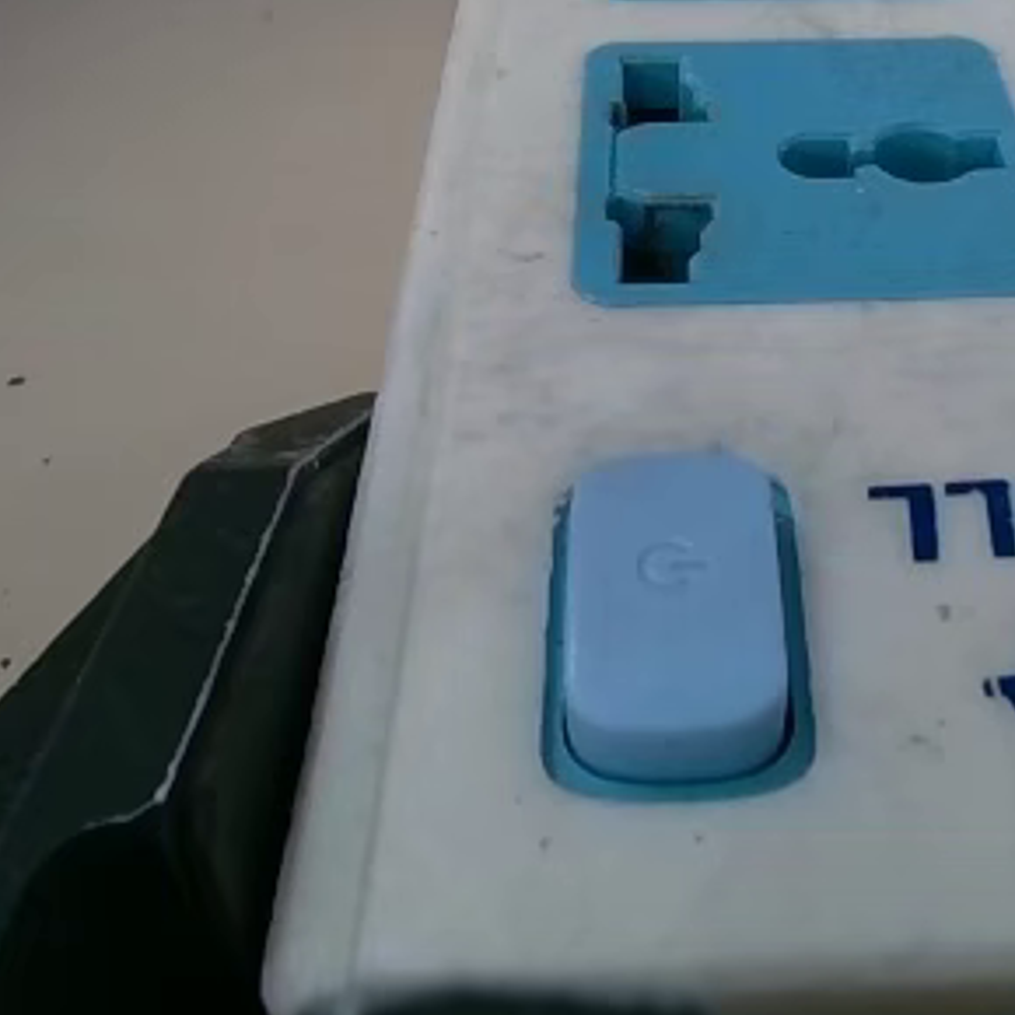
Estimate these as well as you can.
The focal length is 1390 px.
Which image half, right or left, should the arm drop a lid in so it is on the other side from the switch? Left.
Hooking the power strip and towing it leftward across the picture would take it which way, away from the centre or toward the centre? Toward the centre.
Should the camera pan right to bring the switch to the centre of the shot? Yes.
